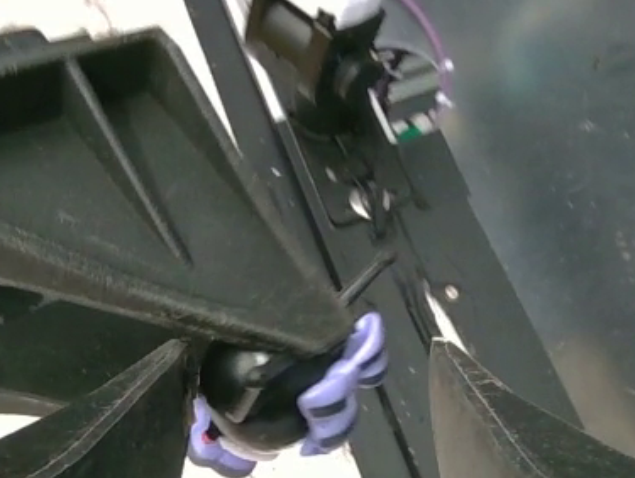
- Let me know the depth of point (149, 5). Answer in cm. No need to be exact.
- 62 cm
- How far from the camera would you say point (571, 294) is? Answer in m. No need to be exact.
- 0.50 m
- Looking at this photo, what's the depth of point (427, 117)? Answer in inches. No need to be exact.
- 22 in
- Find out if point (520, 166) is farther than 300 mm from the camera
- yes
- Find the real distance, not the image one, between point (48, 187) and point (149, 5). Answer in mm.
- 533 mm
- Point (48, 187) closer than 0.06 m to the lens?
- no
